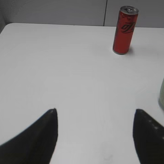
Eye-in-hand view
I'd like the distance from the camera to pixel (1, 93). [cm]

44.9 centimeters

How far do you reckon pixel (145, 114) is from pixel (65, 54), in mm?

479 millimeters

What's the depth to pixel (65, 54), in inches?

22.1 inches

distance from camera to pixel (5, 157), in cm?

6.6 centimeters

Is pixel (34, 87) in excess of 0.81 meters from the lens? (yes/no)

no

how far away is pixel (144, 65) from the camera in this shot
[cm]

52.7 centimeters

